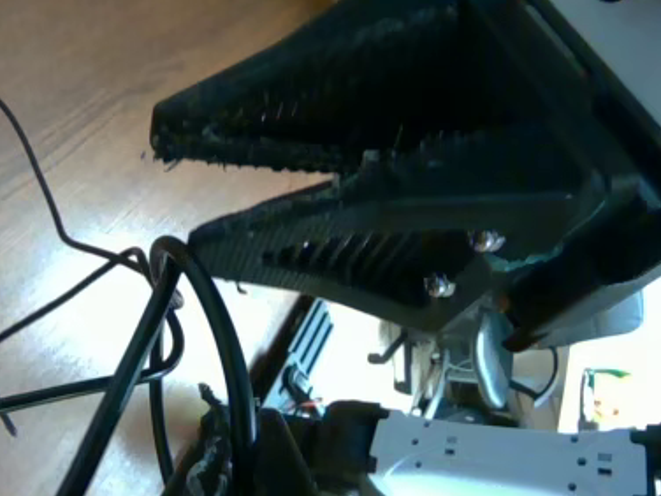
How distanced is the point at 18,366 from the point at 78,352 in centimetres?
5.2

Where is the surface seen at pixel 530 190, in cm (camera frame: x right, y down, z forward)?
(3.8, -1.1, 11.6)

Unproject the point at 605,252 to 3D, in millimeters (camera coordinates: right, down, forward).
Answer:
(64, 1, 143)

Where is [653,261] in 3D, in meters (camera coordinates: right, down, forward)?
(0.068, 0.003, 0.131)

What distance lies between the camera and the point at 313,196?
0.116 metres

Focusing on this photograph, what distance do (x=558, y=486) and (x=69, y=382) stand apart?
1.176ft

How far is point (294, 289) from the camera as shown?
0.454 feet

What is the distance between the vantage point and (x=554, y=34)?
0.460ft

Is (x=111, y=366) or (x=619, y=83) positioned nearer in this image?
(x=619, y=83)

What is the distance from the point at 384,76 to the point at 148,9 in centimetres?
44.9

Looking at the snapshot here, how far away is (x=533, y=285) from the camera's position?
16.4cm

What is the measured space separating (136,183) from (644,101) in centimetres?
42.0

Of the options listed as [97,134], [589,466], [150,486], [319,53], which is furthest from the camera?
[150,486]

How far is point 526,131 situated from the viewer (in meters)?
0.121

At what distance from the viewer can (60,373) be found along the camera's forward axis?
0.413m

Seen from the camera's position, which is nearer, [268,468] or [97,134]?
[268,468]

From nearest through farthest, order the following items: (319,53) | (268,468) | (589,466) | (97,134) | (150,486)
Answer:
(268,468) < (319,53) < (589,466) < (97,134) < (150,486)

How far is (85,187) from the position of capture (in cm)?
44.2

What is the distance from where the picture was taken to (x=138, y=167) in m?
0.493

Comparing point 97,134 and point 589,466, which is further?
point 97,134

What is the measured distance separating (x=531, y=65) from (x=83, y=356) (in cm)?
40.6

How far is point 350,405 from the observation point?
1.738 ft

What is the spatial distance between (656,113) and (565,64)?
3.7 cm
